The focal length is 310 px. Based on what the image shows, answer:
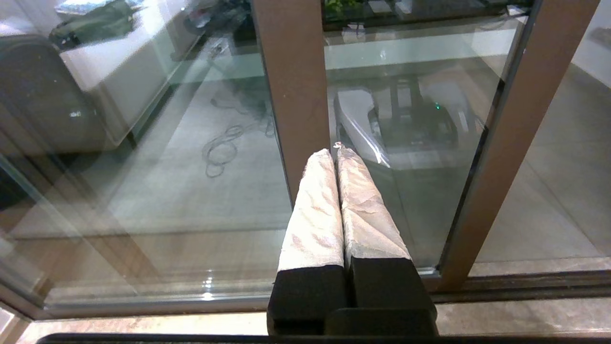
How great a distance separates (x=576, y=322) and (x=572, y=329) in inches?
1.46

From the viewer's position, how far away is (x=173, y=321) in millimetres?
1101

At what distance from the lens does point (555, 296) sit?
0.981m

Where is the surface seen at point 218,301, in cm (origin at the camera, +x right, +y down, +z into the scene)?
(-29.2, 42.6, 105.4)

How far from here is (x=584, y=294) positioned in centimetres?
97.6

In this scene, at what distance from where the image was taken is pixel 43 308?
3.767ft

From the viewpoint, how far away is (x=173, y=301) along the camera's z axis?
1.085 metres

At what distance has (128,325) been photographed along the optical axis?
43.94 inches

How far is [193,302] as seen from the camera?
42.26 inches

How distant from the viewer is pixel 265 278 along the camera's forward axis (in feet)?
3.324

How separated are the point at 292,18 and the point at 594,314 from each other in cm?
121.4

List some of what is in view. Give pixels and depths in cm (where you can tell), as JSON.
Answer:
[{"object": "door glass", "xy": [420, 200]}, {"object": "stile", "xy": [516, 143]}, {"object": "floor track", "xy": [525, 284], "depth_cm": 103.4}]

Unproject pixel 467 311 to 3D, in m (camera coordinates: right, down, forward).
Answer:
(0.520, 0.433, 0.985)

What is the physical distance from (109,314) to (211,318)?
1.315 ft

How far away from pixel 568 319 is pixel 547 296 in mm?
76
